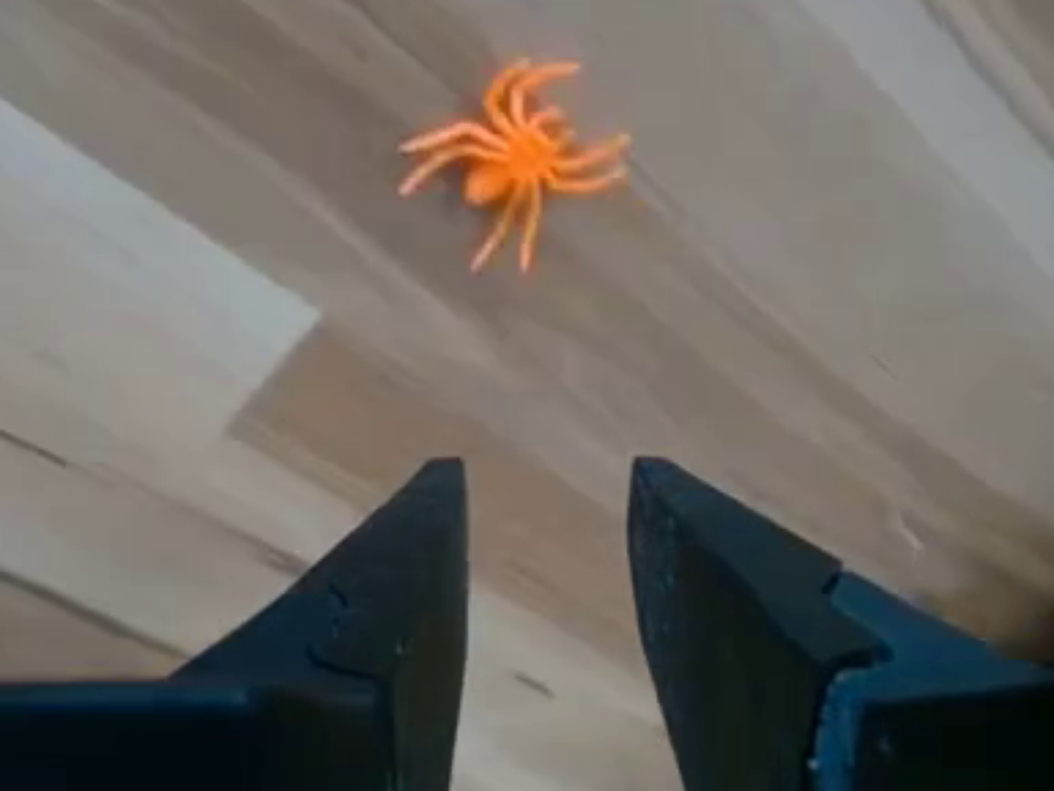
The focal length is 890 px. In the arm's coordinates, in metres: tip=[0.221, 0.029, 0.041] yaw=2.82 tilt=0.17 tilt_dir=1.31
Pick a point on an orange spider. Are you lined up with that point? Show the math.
Orange spider: at (518, 151)
Spot straight below the gripper: (535, 293)
Gap right in the picture ≈ -0.003 m
Gap up in the picture ≈ 0.025 m
Picture right, in the arm's axes = (cos(yaw), sin(yaw)) = (cos(2.82), sin(2.82)) = (-0.949, 0.316)
Picture up, in the arm's axes = (-sin(yaw), cos(yaw)) = (-0.316, -0.949)
Move = gap right × picture right + gap up × picture up = -0.003 × (-0.949, 0.316) + 0.025 × (-0.316, -0.949) = (-0.005, -0.025) m
Target = tip + move = (0.221, 0.029) + (-0.005, -0.025) = (0.216, 0.004) m
Distance to move = √((-0.005)² + (-0.025)²) = 0.025 m
Lined up (within 0.02 m)? 0.025 ≥ 0.02, so no
